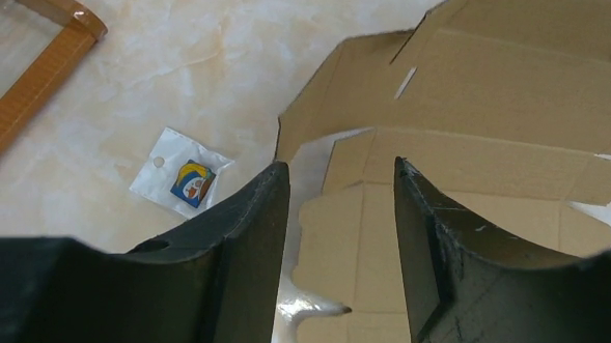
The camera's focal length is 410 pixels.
From the camera's view, does the cardboard at (x=503, y=96) sit to the right or to the left of the small white packet?
right
To reach the small white packet, which vertical direction in the picture must the cardboard at (x=503, y=96) travel?
down
